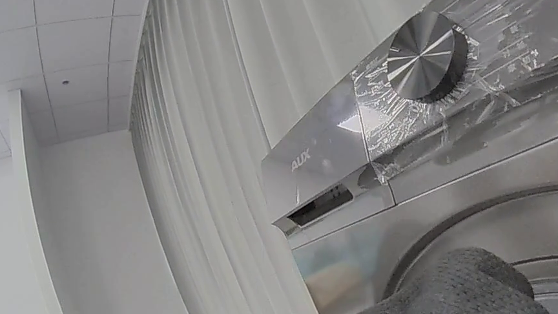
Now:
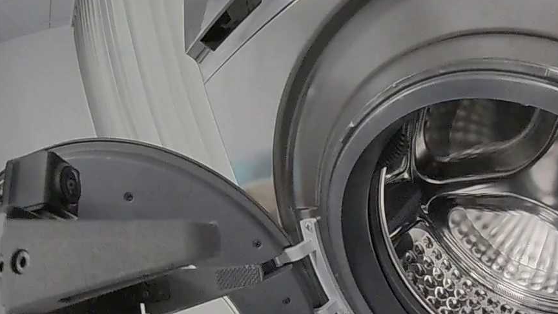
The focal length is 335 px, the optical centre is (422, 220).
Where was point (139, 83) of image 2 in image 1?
[200, 192]
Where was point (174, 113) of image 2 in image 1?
[236, 224]
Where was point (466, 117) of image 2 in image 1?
hidden
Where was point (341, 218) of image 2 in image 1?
out of view
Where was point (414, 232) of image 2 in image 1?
out of view
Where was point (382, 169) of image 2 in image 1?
out of view
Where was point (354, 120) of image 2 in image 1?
out of view
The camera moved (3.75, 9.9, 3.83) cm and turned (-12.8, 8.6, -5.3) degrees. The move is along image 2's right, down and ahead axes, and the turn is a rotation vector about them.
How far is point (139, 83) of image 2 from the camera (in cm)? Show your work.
In image 1: (200, 192)
Lens distortion: too large to triangulate
Depth: about 145.9 cm
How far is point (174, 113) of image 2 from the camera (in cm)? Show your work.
In image 1: (236, 224)
Lens distortion: too large to triangulate
Depth: about 130.3 cm
